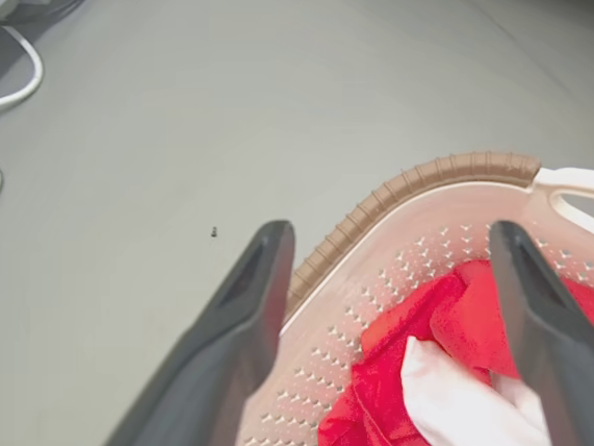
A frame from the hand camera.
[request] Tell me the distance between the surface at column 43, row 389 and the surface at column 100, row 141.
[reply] Around 218mm
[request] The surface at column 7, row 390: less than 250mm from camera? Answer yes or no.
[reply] No
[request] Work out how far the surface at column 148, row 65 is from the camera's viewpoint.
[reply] Around 537mm
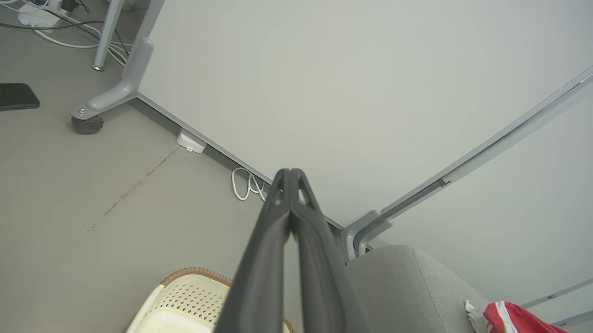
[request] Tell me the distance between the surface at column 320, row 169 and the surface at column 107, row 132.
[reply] Around 659mm
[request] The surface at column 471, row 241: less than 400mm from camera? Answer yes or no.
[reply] No
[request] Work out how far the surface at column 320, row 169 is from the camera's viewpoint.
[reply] Around 812mm
